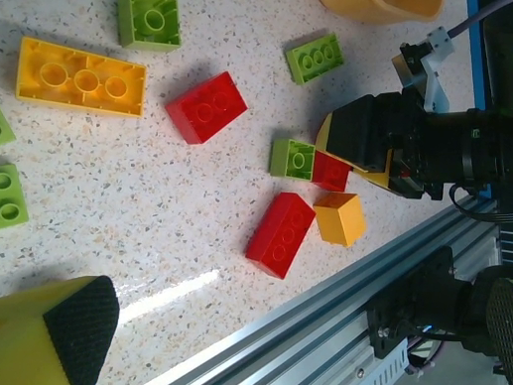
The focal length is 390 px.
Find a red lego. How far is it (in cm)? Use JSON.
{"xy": [202, 111], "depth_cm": 26.2}
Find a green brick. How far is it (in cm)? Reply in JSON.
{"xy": [148, 15], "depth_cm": 24.1}
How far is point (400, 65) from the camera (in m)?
0.337
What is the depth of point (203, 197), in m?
0.287
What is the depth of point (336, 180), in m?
0.362
